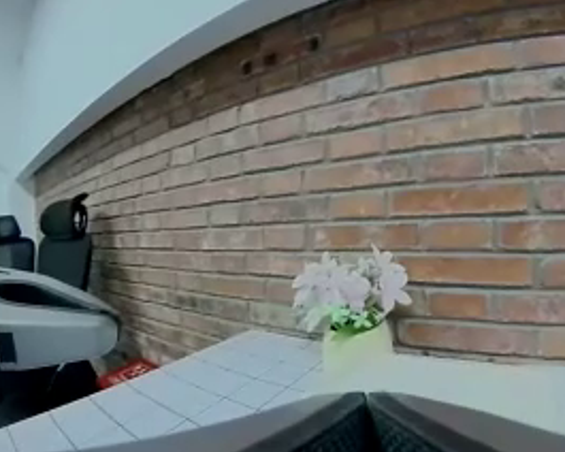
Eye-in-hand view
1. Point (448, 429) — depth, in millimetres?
63 millimetres
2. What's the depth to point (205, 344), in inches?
37.1 inches
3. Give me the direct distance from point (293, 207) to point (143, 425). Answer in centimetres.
48.6 centimetres
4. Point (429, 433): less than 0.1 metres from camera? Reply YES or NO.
YES
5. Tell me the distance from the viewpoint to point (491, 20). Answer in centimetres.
42.0 centimetres
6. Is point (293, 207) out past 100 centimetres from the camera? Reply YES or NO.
NO
